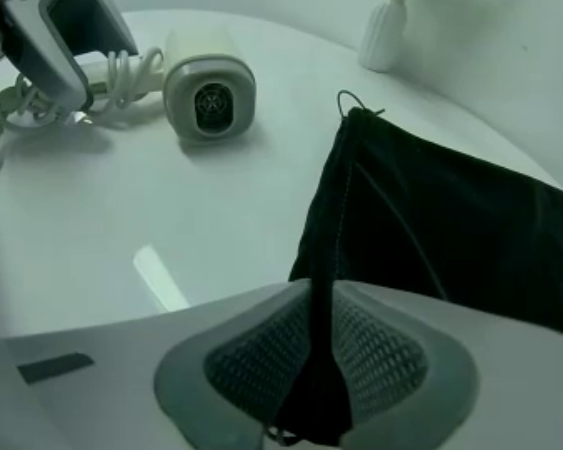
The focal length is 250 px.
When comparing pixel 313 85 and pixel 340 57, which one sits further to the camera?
pixel 340 57

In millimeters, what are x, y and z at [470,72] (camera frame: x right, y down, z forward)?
(284, -216, 265)

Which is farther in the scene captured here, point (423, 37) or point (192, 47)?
point (423, 37)

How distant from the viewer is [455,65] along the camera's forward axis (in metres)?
0.275

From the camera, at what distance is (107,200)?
0.159 m

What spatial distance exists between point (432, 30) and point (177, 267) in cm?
44.5

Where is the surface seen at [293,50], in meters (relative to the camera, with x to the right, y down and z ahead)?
(0.013, -0.280, 0.344)

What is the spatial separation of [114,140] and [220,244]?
0.134m

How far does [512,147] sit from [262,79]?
0.375 m

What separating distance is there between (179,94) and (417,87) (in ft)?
1.177

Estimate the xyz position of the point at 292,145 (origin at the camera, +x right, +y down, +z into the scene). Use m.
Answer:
(0.008, -0.068, 0.210)

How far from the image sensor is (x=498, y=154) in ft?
0.817

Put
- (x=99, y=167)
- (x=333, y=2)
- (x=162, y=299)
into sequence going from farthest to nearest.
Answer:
(x=333, y=2) → (x=99, y=167) → (x=162, y=299)

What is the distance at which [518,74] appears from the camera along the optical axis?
0.214 meters

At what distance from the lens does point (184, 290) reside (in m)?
0.138

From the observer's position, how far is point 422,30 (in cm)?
27.7

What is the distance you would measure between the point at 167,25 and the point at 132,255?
470mm

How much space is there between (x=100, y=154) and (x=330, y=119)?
0.214 metres

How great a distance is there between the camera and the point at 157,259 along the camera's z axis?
0.144m

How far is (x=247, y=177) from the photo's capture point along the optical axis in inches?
7.27

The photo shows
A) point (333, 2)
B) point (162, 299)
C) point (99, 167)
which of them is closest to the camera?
point (162, 299)

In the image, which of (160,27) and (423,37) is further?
(160,27)

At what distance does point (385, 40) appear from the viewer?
0.290 metres
